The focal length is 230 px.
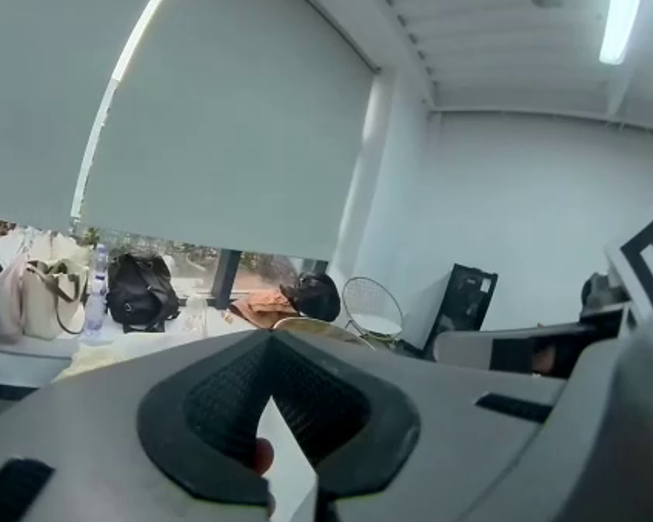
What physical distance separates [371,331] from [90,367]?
5.084 ft

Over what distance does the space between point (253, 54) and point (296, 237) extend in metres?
1.16

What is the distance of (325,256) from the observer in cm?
188.8

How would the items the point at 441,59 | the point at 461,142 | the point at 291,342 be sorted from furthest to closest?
the point at 461,142
the point at 441,59
the point at 291,342

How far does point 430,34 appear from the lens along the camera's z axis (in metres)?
1.47

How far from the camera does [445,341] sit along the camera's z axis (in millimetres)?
155

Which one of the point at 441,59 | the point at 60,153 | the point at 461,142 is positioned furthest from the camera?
the point at 461,142

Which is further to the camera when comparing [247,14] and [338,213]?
[338,213]

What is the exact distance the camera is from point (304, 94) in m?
1.24

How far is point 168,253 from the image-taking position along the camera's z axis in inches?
45.56

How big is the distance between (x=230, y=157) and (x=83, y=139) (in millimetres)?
676

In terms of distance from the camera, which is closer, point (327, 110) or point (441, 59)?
point (327, 110)

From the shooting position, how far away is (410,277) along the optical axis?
8.351 ft

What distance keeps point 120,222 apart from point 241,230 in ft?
2.03

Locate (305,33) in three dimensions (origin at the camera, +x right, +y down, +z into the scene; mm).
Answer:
(-44, -1452, 1081)

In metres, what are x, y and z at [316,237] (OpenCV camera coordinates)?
(-0.071, -0.169, 1.729)

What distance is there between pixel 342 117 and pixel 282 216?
90.9 centimetres

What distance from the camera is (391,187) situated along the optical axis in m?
2.01

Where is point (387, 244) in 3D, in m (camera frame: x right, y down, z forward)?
(0.571, -0.151, 2.232)

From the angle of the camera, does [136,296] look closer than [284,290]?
Yes

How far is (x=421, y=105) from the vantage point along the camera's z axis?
2197 mm

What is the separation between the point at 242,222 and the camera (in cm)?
119.3

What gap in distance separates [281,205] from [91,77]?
117.0 centimetres
